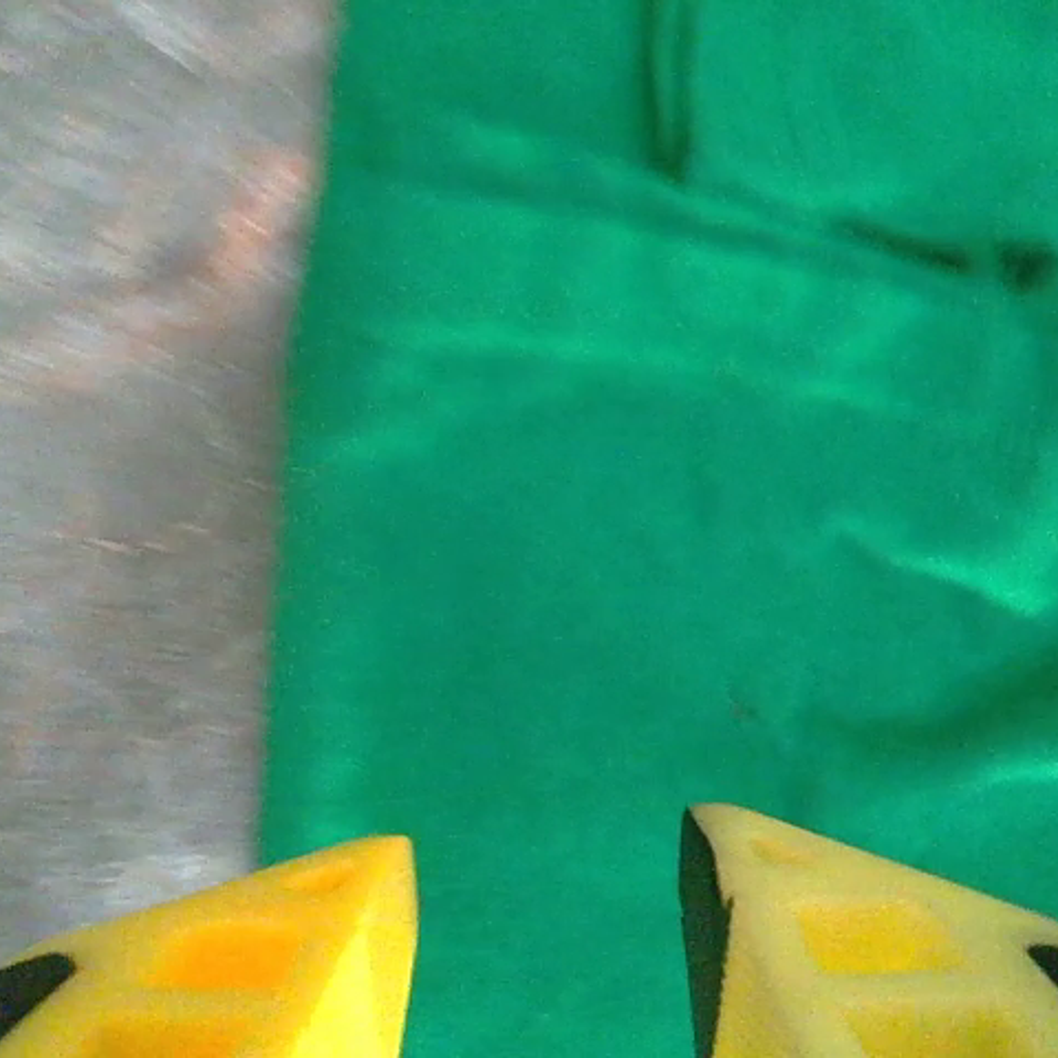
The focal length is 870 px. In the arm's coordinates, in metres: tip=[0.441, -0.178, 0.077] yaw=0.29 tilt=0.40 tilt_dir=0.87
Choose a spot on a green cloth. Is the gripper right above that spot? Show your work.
Green cloth: pixel (721, 486)
Where the gripper would land: (445, 684)
Offset right in the picture: about 0.049 m
Offset up in the picture: about 0.028 m
Picture right, in the arm's axes = (cos(yaw), sin(yaw)) = (cos(0.29), sin(0.29)) = (0.958, 0.286)
Picture up, in the arm's axes = (-sin(yaw), cos(yaw)) = (-0.286, 0.958)
Move = offset right * picture right + offset up * picture up = 0.049 * (0.958, 0.286) + 0.028 * (-0.286, 0.958) = (0.039, 0.041) m
New position = tip + move = (0.441, -0.178) + (0.039, 0.041) = (0.480, -0.137) m
Length of the move = sqrt(0.039^2 + 0.041^2) = 0.057 m
Lined up (within 0.02 m)? 0.057 >= 0.02, so no
